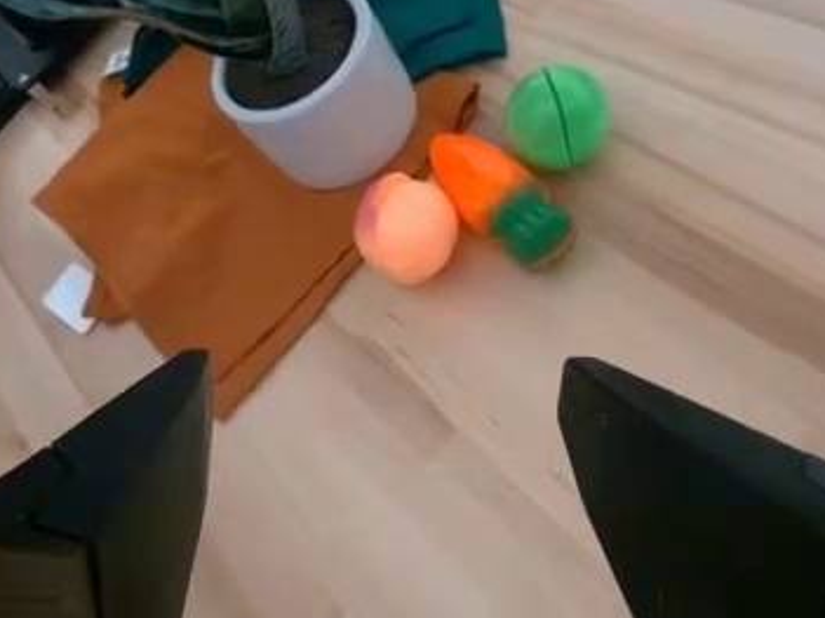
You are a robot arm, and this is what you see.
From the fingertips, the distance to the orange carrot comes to 266 mm.
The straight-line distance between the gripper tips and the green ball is 279 mm.
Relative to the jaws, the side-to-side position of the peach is 36 mm right.
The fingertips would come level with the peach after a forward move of 249 mm.
